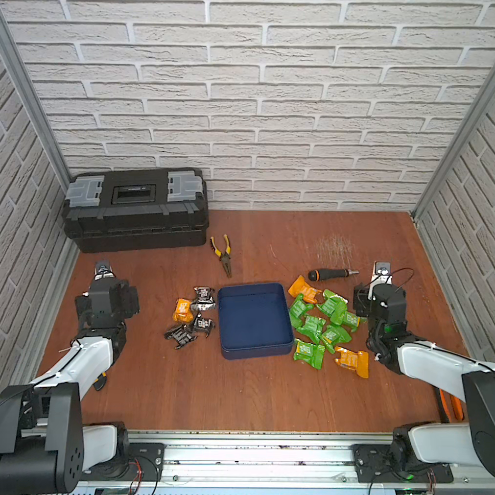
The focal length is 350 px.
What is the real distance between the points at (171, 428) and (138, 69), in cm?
87.1
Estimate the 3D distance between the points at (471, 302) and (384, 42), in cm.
73.2
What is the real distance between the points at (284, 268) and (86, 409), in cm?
64.6
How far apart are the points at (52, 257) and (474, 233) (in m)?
1.237
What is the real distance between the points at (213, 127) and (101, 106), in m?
0.312
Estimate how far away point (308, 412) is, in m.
0.829
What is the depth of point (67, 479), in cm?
41.6
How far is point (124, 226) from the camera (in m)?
1.029
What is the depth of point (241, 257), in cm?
111.0
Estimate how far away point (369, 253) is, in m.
1.126
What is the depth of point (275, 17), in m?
0.806
